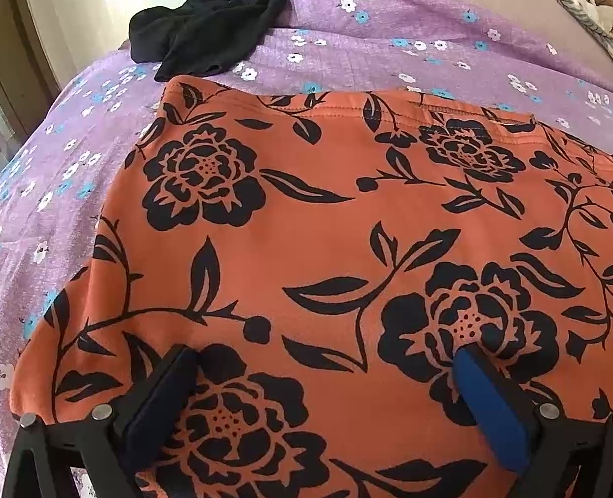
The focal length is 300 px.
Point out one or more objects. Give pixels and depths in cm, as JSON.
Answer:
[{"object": "bed", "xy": [373, 45], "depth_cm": 35.2}]

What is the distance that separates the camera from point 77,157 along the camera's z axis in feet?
0.893

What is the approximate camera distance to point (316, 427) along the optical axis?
88 millimetres

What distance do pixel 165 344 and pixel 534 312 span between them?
0.509ft

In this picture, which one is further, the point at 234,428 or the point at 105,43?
the point at 105,43

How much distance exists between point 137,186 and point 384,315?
0.473 ft

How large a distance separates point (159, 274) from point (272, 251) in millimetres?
52

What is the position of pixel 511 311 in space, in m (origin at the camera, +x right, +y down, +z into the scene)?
(0.086, 0.026, 0.105)

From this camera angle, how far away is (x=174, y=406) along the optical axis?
8.4 centimetres

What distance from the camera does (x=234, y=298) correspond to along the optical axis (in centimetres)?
12.0

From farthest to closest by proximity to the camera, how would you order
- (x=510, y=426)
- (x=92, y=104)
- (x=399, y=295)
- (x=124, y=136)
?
(x=92, y=104) → (x=124, y=136) → (x=399, y=295) → (x=510, y=426)

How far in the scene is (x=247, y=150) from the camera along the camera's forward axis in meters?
0.173

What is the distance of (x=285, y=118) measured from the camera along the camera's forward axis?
0.655 feet

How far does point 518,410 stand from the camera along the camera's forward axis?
59 mm

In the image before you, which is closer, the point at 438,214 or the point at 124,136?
the point at 438,214

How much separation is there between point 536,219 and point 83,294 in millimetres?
236

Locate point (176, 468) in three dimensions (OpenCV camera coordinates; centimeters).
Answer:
(-4.6, 7.4, 7.6)

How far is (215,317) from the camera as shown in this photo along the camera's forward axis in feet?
0.379
